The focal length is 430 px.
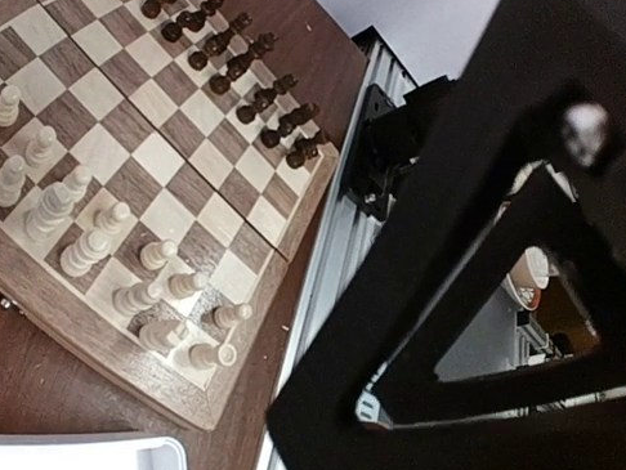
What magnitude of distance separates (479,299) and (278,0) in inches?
18.53

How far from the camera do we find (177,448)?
0.216m

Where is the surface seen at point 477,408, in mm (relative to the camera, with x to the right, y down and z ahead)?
(42, 46, 102)

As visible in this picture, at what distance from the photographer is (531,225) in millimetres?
104

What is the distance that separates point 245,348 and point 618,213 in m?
0.273

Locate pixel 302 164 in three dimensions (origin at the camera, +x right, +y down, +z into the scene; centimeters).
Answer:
(-1.0, -6.0, 36.7)

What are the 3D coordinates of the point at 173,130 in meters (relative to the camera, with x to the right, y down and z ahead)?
(-0.099, -0.073, 0.290)

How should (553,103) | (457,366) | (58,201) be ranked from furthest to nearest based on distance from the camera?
(457,366), (58,201), (553,103)

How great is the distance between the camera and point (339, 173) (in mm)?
460

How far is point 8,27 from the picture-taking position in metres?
0.209

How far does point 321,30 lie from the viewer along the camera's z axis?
51.4 centimetres

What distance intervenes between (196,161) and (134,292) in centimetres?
11.0

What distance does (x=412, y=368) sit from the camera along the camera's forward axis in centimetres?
11.2

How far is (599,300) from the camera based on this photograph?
0.303ft

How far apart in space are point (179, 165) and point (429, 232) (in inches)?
10.43

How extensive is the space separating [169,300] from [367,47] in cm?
51.9

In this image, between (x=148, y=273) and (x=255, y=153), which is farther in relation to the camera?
(x=255, y=153)

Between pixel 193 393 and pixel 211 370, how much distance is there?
20 mm

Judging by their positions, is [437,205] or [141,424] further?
[141,424]

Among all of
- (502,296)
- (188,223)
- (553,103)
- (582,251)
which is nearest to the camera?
(553,103)

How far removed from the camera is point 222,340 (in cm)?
27.5

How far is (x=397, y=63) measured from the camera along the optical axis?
652 millimetres

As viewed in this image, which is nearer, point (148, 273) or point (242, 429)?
point (148, 273)
